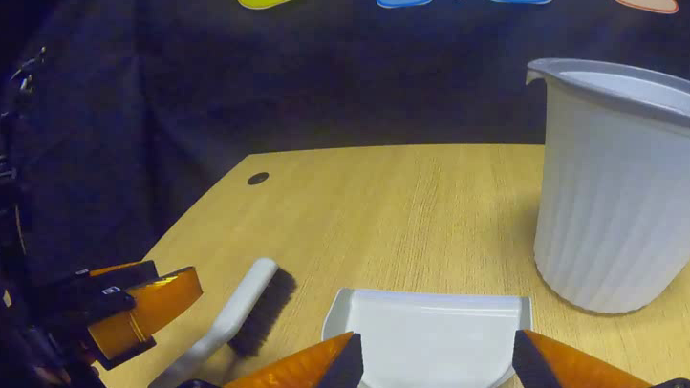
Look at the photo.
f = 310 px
Where along the depth axis is the spot at pixel column 600, row 124, counting from the camera (mm)? Leave out the unit.
Answer:
142
Which is closer: the spot at pixel column 216, row 224, the spot at pixel column 573, row 311?
Answer:
spot at pixel column 573, row 311
How much distance separates the camera from the spot at pixel column 524, row 183 (mm)? Leave out the unit.
Answer:
439
Estimate how far from the lens the spot at pixel column 458, row 226 is. Report lengths in mm. Leave out the unit.
Answer:
395
What's the 3D distance the spot at pixel column 216, row 224 to the spot at pixel column 524, row 183 (mm)? Leave out the unit.
Answer:
568
Estimate depth: the spot at pixel column 437, row 51. Report lengths in mm. Leave out the unit.
Answer:
550
How far apart are the spot at pixel column 600, row 124 and the spot at pixel column 437, row 51 in real space, point to point (mm)? Leave out the unit.
Answer:
496
